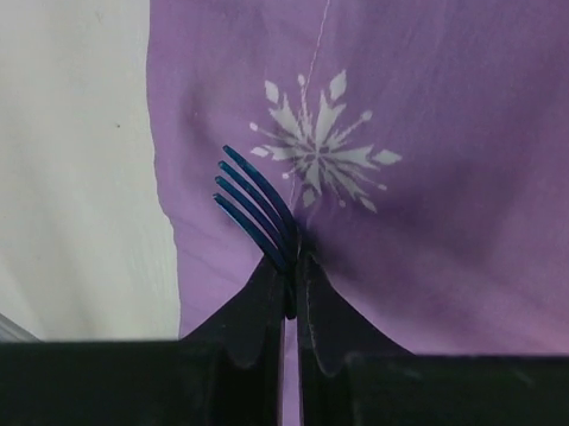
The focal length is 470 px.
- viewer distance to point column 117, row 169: 183 mm
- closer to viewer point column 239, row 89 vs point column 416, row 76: Point column 416, row 76
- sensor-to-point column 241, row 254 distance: 164 mm
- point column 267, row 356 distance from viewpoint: 70 mm
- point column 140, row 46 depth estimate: 135 mm
